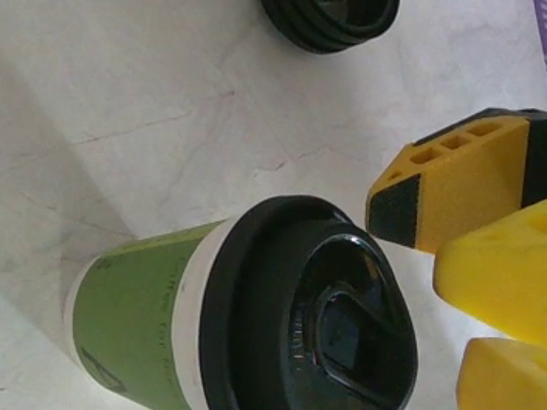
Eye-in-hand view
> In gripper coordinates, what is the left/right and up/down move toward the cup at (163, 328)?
It's 0.012 metres to the left and 0.064 metres down in the gripper's frame.
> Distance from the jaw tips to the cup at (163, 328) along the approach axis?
0.079 metres more.
